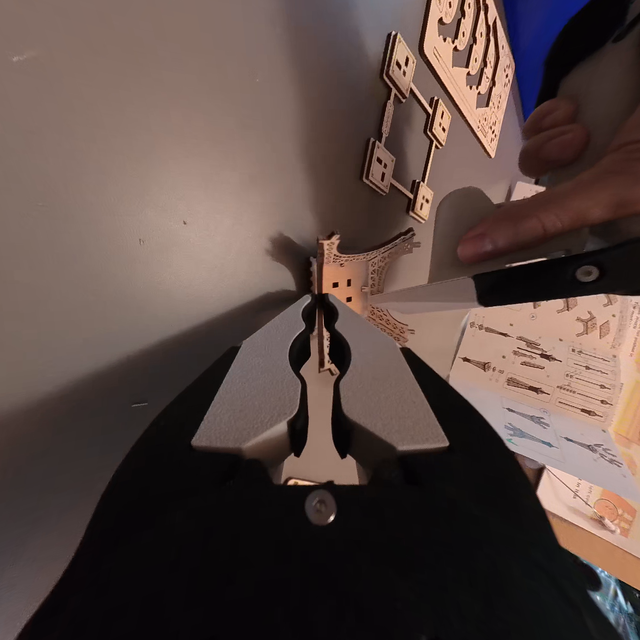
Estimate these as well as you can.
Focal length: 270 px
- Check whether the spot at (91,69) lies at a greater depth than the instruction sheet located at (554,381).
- No.
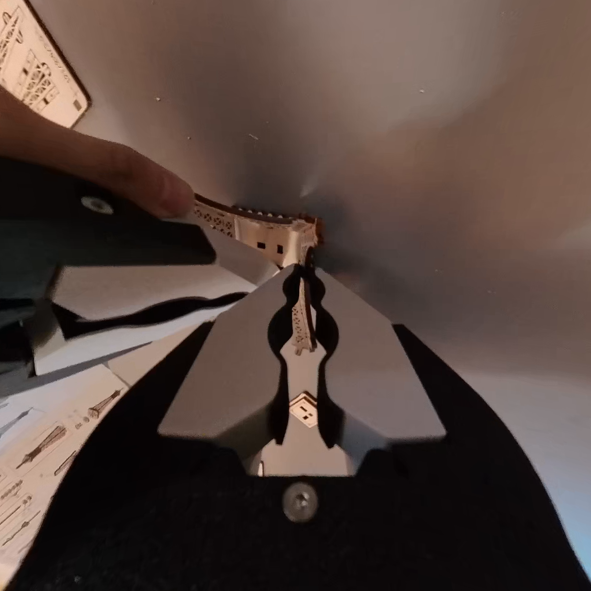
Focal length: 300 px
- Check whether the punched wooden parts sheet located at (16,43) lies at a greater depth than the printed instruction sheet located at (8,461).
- No.
